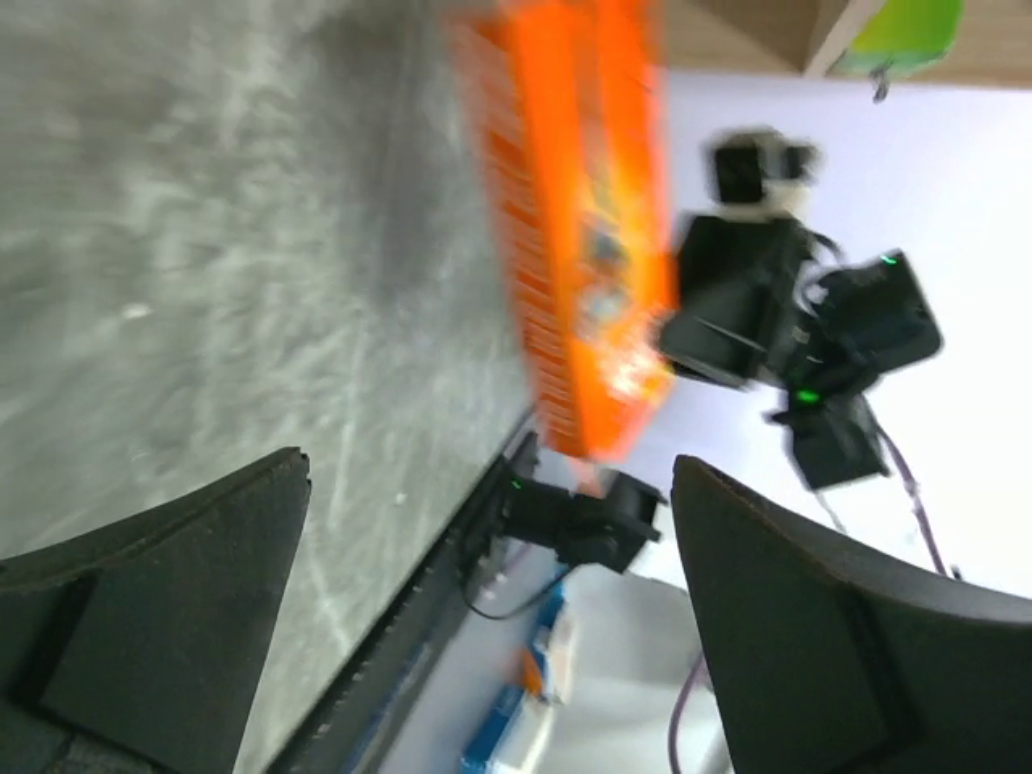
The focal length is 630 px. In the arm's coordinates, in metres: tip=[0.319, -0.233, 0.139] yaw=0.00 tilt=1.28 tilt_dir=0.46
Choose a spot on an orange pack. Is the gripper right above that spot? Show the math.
Orange pack: at (557, 73)
Where the gripper would land: (87, 386)
Offset right in the image ≈ 0.109 m
Offset up in the image ≈ 0.086 m
Image right, in the arm's axes = (cos(yaw), sin(yaw)) = (cos(0.00), sin(0.00)) = (1.000, 0.000)
Image up, in the arm's axes = (-sin(yaw), cos(yaw)) = (0.000, 1.000)
Move = offset right × image right + offset up × image up = 0.109 × (1.000, 0.000) + 0.086 × (0.000, 1.000) = (0.109, 0.086) m
New position = tip + move = (0.319, -0.233) + (0.109, 0.086) = (0.428, -0.147) m
Length of the move = √(0.109² + 0.086²) = 0.139 m
Lined up (within 0.02 m)? 0.139 ≥ 0.02, so no
